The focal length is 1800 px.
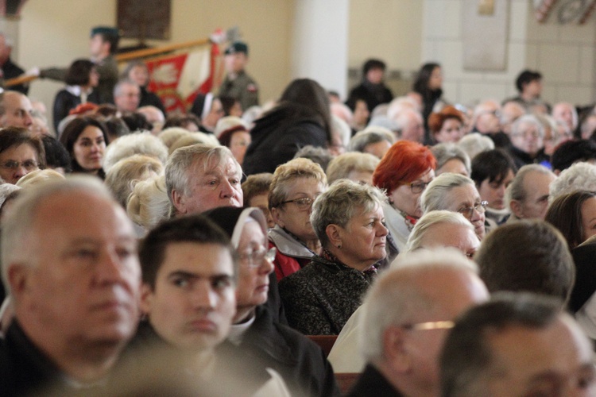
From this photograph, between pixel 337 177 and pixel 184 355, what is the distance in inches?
241

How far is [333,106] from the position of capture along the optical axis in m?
19.3

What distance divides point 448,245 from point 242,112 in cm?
1591

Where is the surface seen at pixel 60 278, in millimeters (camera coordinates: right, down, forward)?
(-481, 162, 3642)

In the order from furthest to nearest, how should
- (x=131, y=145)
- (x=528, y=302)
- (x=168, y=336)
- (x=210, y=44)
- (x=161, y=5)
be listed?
1. (x=161, y=5)
2. (x=210, y=44)
3. (x=131, y=145)
4. (x=168, y=336)
5. (x=528, y=302)

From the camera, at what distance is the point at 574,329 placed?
349 cm

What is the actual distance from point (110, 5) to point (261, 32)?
3.25m

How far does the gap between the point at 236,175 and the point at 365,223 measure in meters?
0.62

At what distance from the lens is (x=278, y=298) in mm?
6755

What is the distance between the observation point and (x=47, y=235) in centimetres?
367

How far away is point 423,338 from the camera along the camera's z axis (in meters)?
4.02

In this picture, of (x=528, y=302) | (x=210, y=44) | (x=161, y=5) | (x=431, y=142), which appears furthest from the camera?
(x=161, y=5)

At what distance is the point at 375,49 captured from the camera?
26515mm

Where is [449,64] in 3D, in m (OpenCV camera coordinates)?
(2.28, -2.01, 26.99)

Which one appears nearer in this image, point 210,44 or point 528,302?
point 528,302

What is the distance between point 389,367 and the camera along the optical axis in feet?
13.3

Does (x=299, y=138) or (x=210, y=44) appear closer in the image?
(x=299, y=138)

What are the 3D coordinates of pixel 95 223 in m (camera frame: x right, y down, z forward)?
(-0.42, 0.05, 3.74)

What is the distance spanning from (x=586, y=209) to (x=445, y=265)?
4.24 meters

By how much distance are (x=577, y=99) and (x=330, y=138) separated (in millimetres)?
15557

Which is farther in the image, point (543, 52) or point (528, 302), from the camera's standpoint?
point (543, 52)

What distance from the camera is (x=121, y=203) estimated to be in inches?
353

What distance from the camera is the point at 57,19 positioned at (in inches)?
1068
